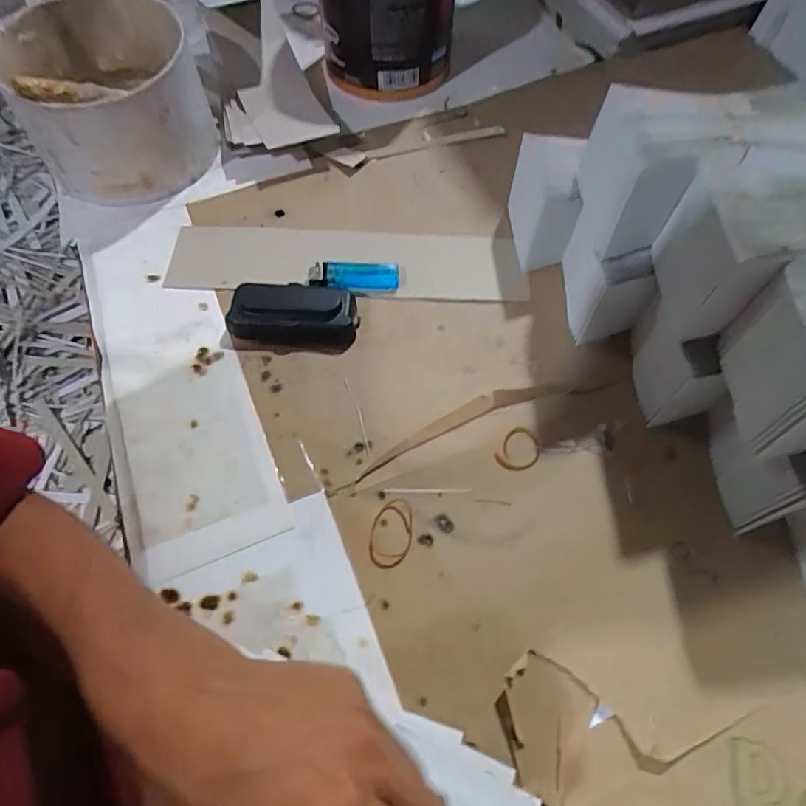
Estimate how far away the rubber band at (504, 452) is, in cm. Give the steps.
Endpoints: (531, 429), (505, 470)
Actual size: about 3.7 cm
Size in the image = sqrt((531 - 505)^2 + (470 - 429)^2) = 49 px
Focal length: about 530 px
Depth = focal length * actual size / size in the image = 530 * 3.7 / 49 = 40.0 cm
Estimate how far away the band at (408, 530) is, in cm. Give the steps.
Endpoints: (394, 500), (388, 570)
Actual size: about 5.0 cm
Size in the image = sqrt((394 - 388)^2 + (570 - 500)^2) = 70 px
Depth = focal length * actual size / size in the image = 530 * 5.0 / 70 = 37.9 cm
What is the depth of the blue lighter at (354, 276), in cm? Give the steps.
Endpoints: (308, 276), (399, 279)
Actual size: about 8.2 cm
Size in the image = sqrt((399 - 308)^2 + (279 - 276)^2) = 91 px
Depth = focal length * actual size / size in the image = 530 * 8.2 / 91 = 47.8 cm
